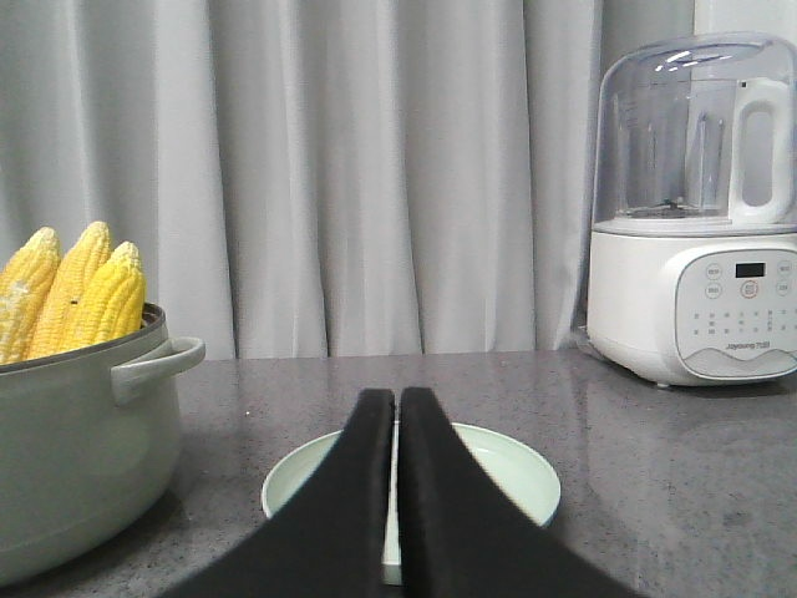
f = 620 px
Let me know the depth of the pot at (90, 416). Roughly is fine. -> 0.36 meters.
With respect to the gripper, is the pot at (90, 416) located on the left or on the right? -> Left.
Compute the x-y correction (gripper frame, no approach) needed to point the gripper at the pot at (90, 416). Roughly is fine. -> Left 0.18 meters, down 0.13 meters.
